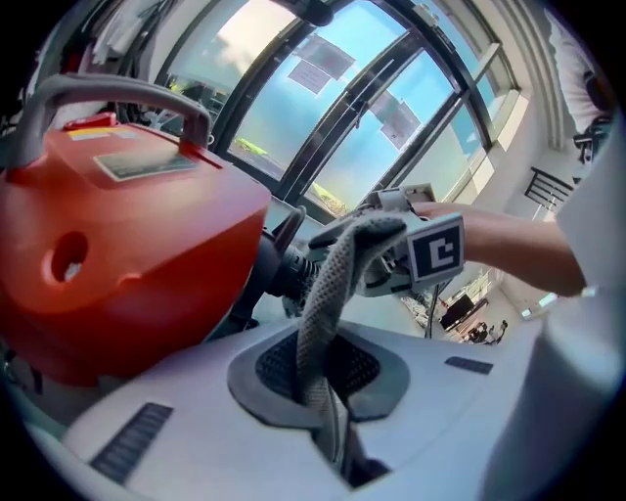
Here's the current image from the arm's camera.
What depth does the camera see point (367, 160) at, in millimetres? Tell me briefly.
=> The estimated depth of point (367, 160) from the camera is 1254 mm.
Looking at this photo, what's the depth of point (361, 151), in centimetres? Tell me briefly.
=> From the viewpoint of this photo, point (361, 151) is 119.4 cm away.
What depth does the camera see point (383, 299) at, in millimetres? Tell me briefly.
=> The range from the camera to point (383, 299) is 1250 mm.
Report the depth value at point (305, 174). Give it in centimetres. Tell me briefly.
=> The distance from the camera to point (305, 174) is 125.0 cm.
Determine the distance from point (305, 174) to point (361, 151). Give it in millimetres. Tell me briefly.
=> Taking depth into account, point (305, 174) and point (361, 151) are 571 mm apart.
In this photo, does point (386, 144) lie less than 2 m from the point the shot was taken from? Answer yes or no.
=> yes
